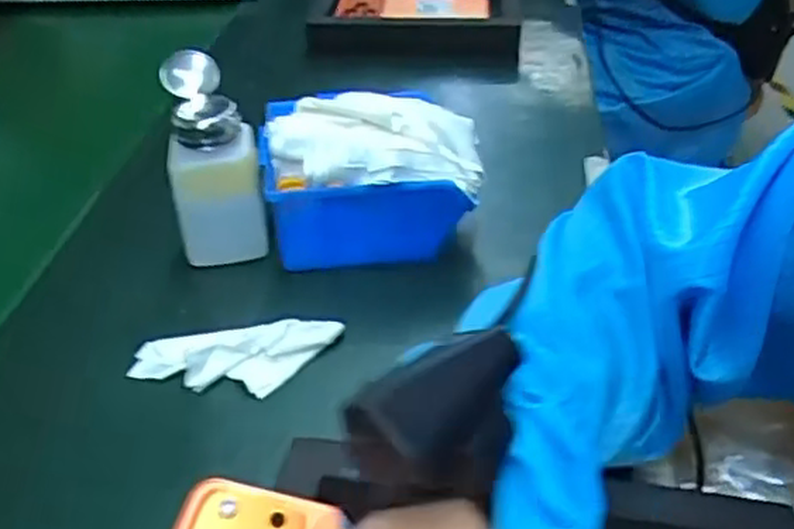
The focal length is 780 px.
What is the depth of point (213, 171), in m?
0.47
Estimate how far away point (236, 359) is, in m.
0.43
